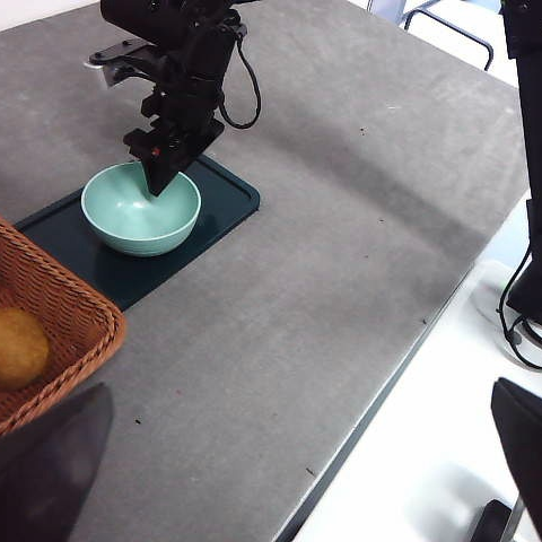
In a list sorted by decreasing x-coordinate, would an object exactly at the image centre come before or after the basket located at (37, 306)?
before
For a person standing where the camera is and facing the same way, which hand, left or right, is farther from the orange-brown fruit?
right
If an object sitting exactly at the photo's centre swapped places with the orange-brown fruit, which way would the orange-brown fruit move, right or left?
right
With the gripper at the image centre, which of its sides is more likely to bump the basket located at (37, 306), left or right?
left
